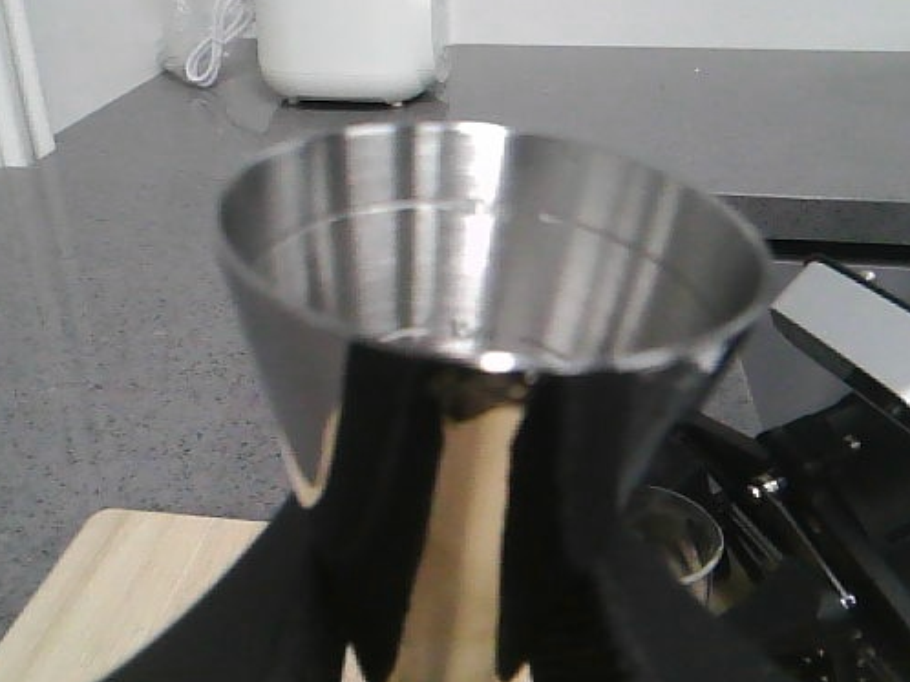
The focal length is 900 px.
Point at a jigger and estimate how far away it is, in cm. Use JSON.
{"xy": [488, 311], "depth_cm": 10.5}
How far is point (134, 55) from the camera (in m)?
1.027
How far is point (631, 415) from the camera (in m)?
0.060
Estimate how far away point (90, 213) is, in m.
0.710
